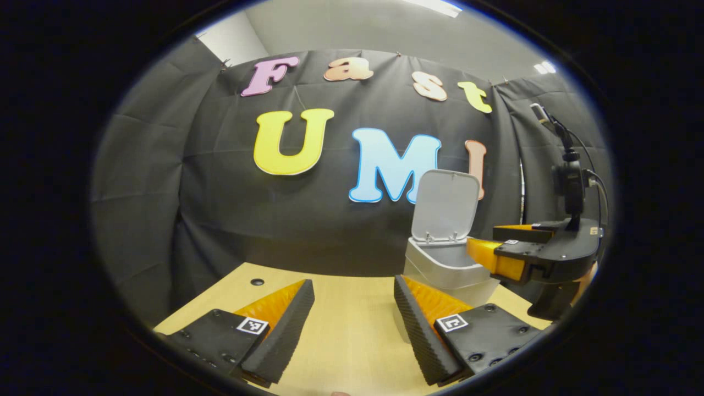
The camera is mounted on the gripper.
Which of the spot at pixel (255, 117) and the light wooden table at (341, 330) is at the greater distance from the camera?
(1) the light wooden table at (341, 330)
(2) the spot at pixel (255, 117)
2
